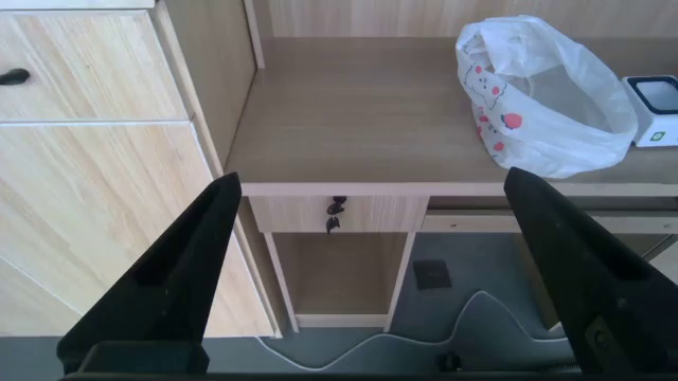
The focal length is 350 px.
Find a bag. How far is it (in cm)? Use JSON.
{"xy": [556, 121], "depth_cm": 47.4}
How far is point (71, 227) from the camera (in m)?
0.577
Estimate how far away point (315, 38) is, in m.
0.787
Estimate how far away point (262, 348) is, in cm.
101.8
